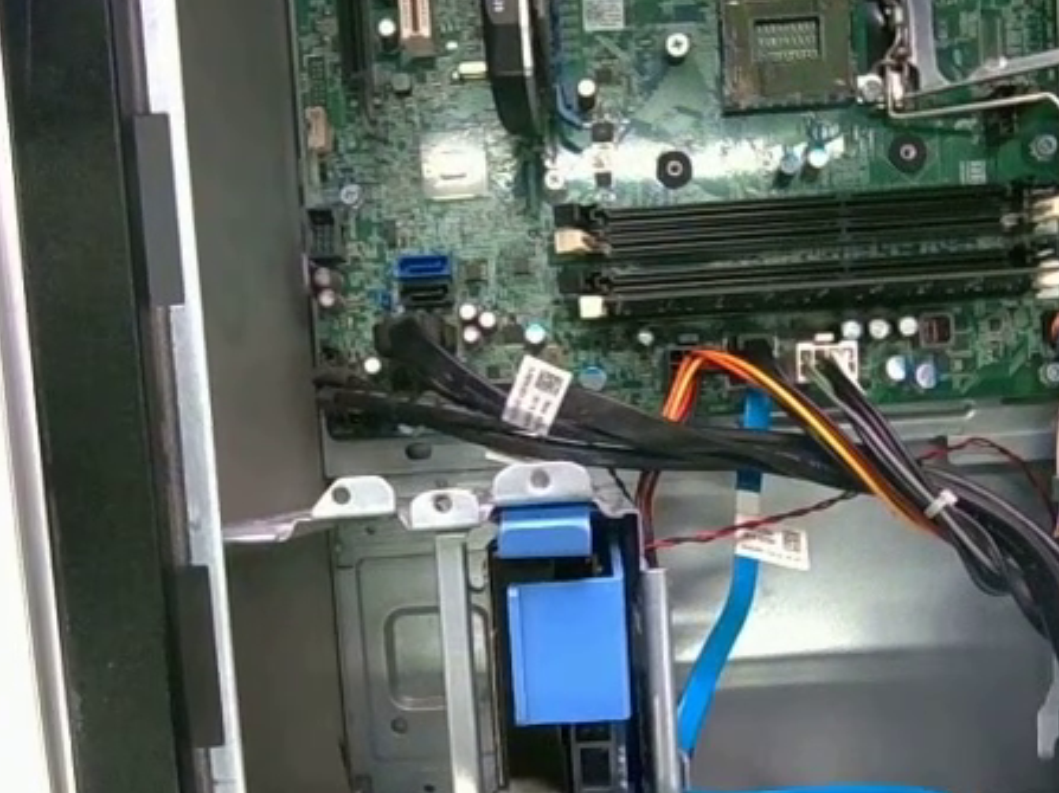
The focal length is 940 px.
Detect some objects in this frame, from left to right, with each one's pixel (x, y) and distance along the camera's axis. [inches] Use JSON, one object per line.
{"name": "blue plastic latch", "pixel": [565, 531], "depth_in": 6.5}
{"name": "blue plastic latch", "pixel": [569, 663], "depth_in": 6.8}

